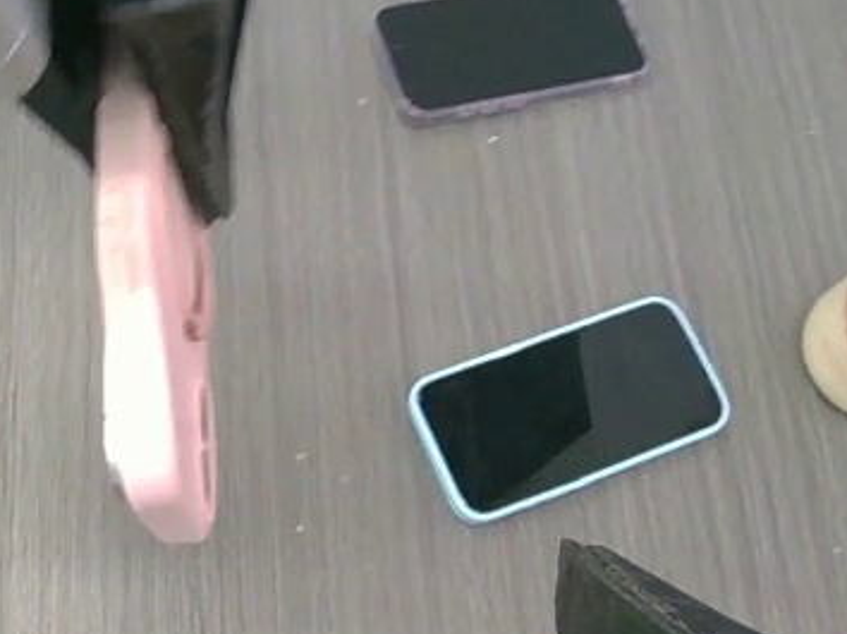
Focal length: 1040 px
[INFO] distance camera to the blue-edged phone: 50.4 cm
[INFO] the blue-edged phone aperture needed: 7.6 cm
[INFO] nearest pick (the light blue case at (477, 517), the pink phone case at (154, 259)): the pink phone case
